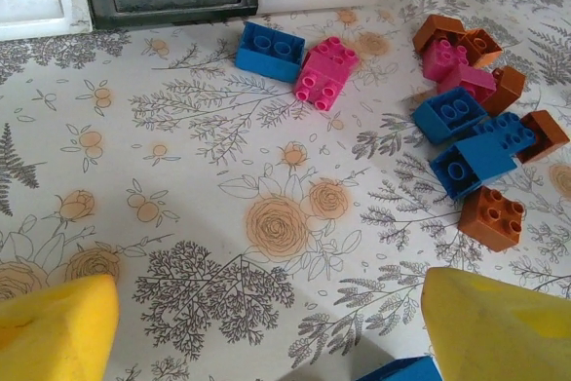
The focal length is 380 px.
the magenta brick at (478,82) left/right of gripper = right
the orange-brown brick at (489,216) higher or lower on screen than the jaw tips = higher
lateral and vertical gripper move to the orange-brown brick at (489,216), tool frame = 146 mm right and 74 mm down
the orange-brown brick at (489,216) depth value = 245 mm
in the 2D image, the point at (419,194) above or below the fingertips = above
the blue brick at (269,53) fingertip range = 223 mm
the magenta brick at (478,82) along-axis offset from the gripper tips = 230 mm
